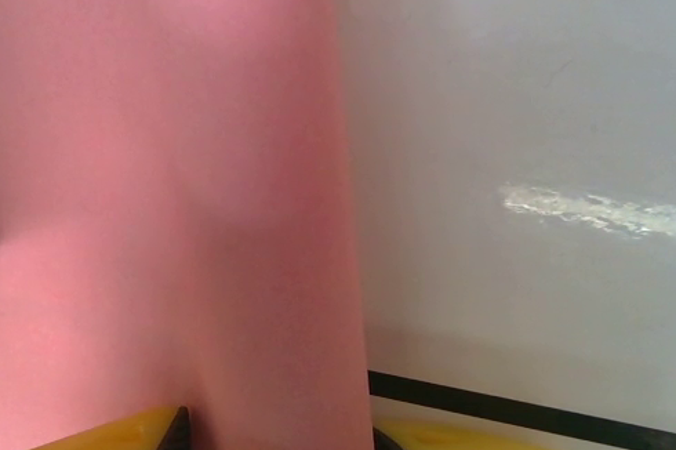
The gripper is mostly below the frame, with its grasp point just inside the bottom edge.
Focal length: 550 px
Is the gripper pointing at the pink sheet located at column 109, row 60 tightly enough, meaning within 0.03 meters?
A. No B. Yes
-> A
